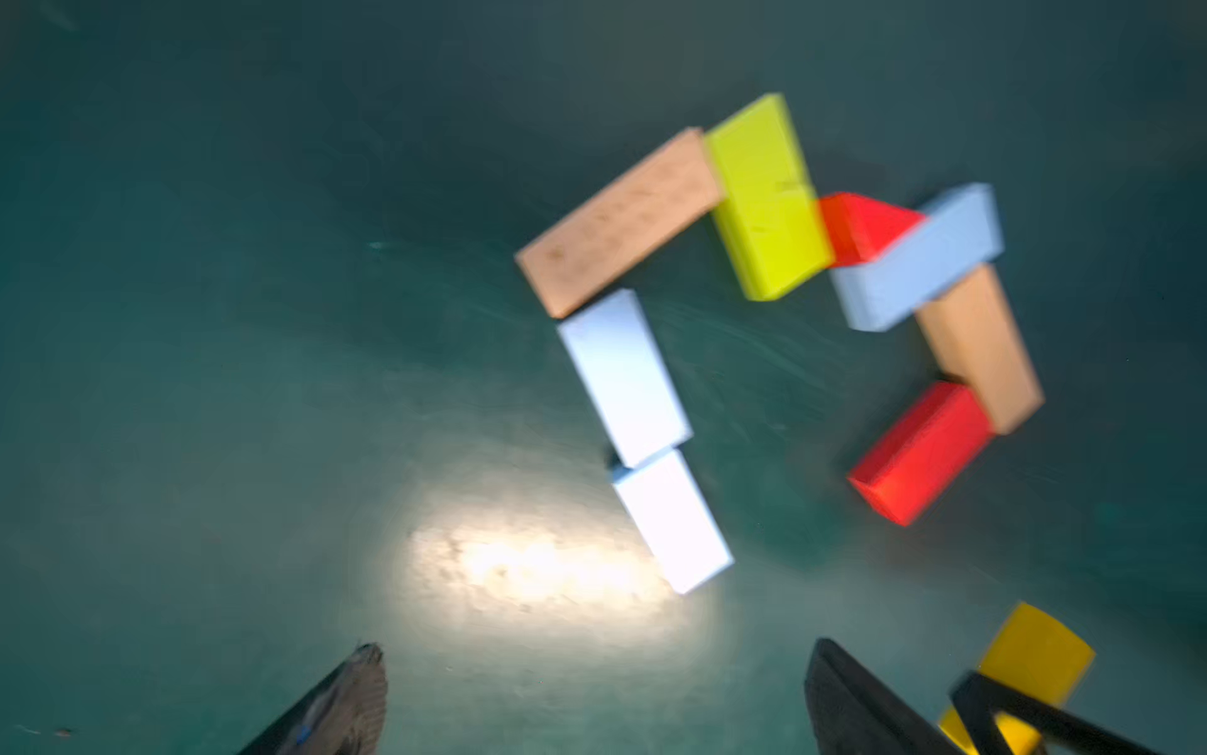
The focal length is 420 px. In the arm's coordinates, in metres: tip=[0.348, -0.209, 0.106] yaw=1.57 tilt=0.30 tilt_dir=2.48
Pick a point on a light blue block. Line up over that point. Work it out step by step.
Light blue block: at (605, 334)
Spot straight below the gripper: (560, 466)
Error right in the image ≈ 0.017 m
Error up in the image ≈ 0.054 m
Image right, in the arm's axes = (cos(yaw), sin(yaw)) = (cos(1.57), sin(1.57)) = (0.001, 1.000)
Image up, in the arm's axes = (-sin(yaw), cos(yaw)) = (-1.000, 0.001)
Move = error right × image right + error up × image up = 0.017 × (0.001, 1.000) + 0.054 × (-1.000, 0.001) = (-0.054, 0.017) m
Target = tip + move = (0.348, -0.209) + (-0.054, 0.017) = (0.294, -0.192) m
Length of the move = √((-0.054)² + 0.017²) = 0.057 m
Lined up already (within 0.02 m)? 0.057 ≥ 0.02, so no
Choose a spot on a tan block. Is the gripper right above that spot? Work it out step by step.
Tan block: at (668, 190)
Spot straight below the gripper: (560, 466)
Error right in the image ≈ 0.040 m
Error up in the image ≈ 0.101 m
Image right, in the arm's axes = (cos(yaw), sin(yaw)) = (cos(1.57), sin(1.57)) = (0.001, 1.000)
Image up, in the arm's axes = (-sin(yaw), cos(yaw)) = (-1.000, 0.001)
Move = error right × image right + error up × image up = 0.040 × (0.001, 1.000) + 0.101 × (-1.000, 0.001) = (-0.101, 0.040) m
Target = tip + move = (0.348, -0.209) + (-0.101, 0.040) = (0.247, -0.169) m
Length of the move = √((-0.101)² + 0.040²) = 0.109 m
Lined up (within 0.02 m)? 0.109 ≥ 0.02, so no
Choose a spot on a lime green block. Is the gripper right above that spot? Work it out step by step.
Lime green block: at (769, 216)
Spot straight below the gripper: (560, 466)
Error right in the image ≈ 0.079 m
Error up in the image ≈ 0.094 m
Image right, in the arm's axes = (cos(yaw), sin(yaw)) = (cos(1.57), sin(1.57)) = (0.001, 1.000)
Image up, in the arm's axes = (-sin(yaw), cos(yaw)) = (-1.000, 0.001)
Move = error right × image right + error up × image up = 0.079 × (0.001, 1.000) + 0.094 × (-1.000, 0.001) = (-0.094, 0.079) m
Target = tip + move = (0.348, -0.209) + (-0.094, 0.079) = (0.254, -0.130) m
Length of the move = √((-0.094)² + 0.079²) = 0.123 m
Lined up (within 0.02 m)? 0.123 ≥ 0.02, so no
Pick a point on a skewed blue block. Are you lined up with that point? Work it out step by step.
Skewed blue block: at (882, 289)
Spot straight below the gripper: (560, 466)
Error right in the image ≈ 0.130 m
Error up in the image ≈ 0.068 m
Image right, in the arm's axes = (cos(yaw), sin(yaw)) = (cos(1.57), sin(1.57)) = (0.001, 1.000)
Image up, in the arm's axes = (-sin(yaw), cos(yaw)) = (-1.000, 0.001)
Move = error right × image right + error up × image up = 0.130 × (0.001, 1.000) + 0.068 × (-1.000, 0.001) = (-0.068, 0.130) m
Target = tip + move = (0.348, -0.209) + (-0.068, 0.130) = (0.280, -0.079) m
Length of the move = √((-0.068)² + 0.130²) = 0.147 m
Lined up (within 0.02 m)? 0.147 ≥ 0.02, so no
